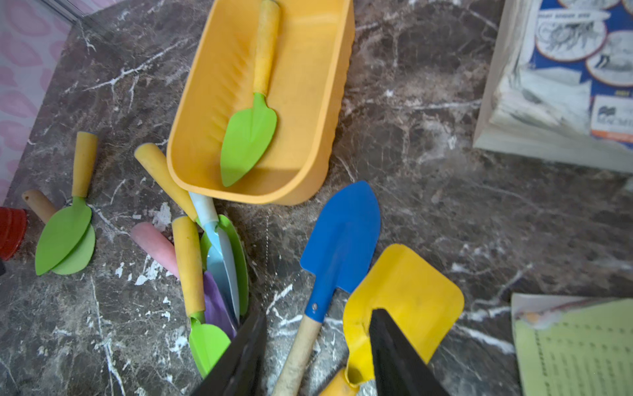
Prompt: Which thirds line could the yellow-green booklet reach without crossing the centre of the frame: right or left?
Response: Right

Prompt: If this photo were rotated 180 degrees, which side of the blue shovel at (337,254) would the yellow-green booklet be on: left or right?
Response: Left

